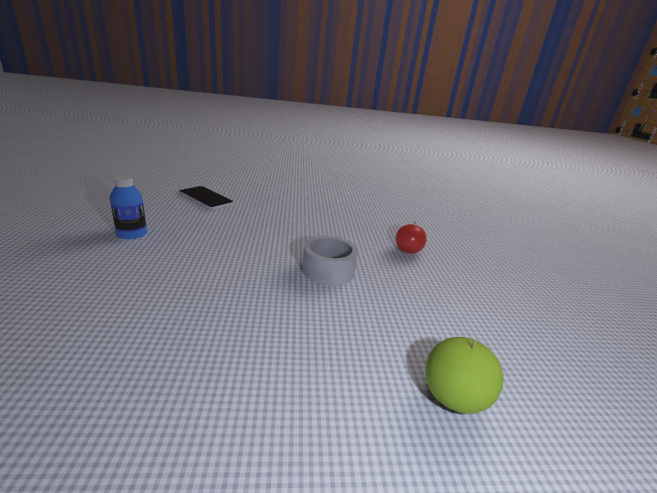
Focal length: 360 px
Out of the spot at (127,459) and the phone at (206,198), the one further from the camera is the phone at (206,198).
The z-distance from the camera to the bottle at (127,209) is 66 cm.
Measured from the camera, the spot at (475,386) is 37 cm away.
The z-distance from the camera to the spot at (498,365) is 39 cm.
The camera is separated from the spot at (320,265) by 60 cm.
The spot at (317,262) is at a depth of 60 cm.
